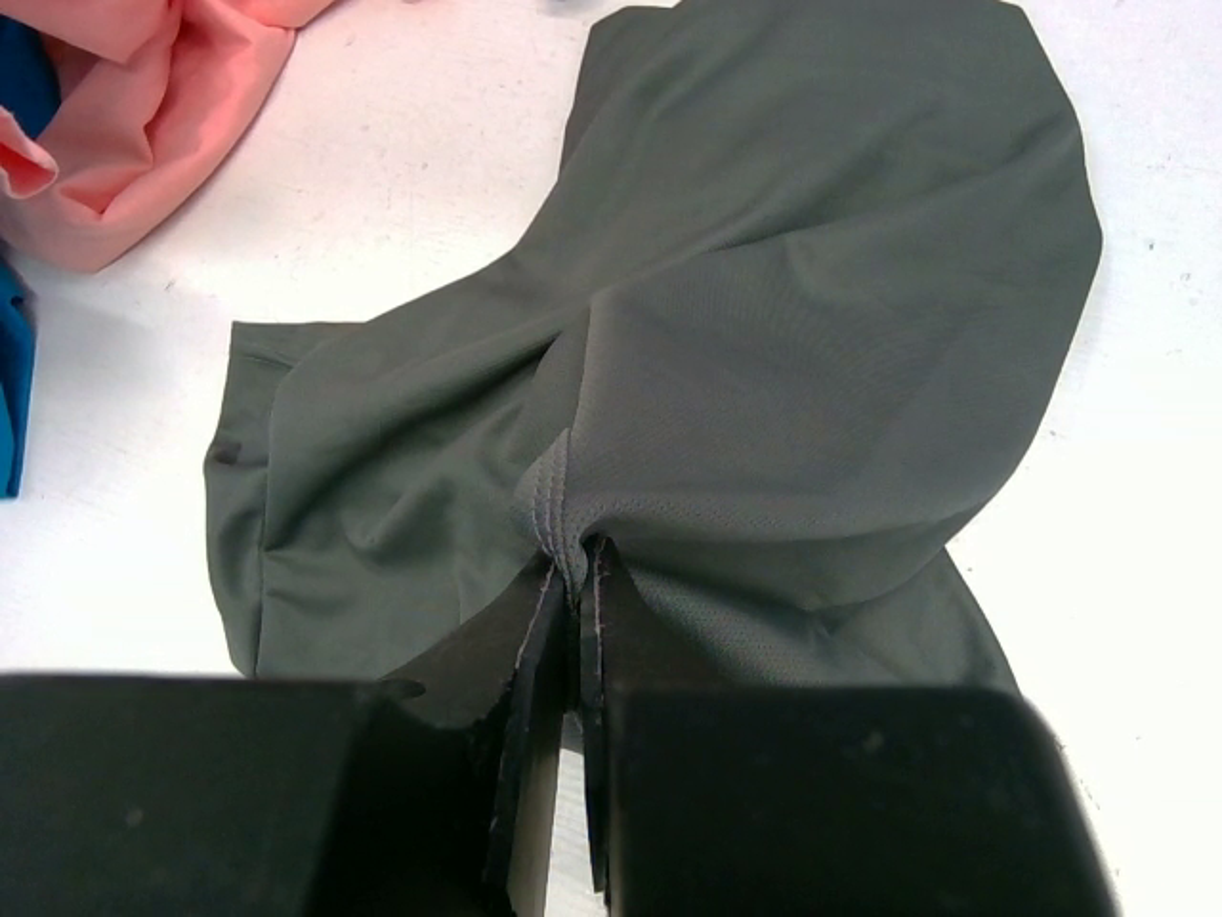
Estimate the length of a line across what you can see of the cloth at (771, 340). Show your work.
Actual span ≈ 34.7 cm
Edge pixels: (234, 330), (1068, 346)
Span in pixels = sqrt((1068 - 234)^2 + (346 - 330)^2) = 834 px
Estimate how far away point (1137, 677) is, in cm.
24.6
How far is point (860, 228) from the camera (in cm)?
26.9
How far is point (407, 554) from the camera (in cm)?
28.1
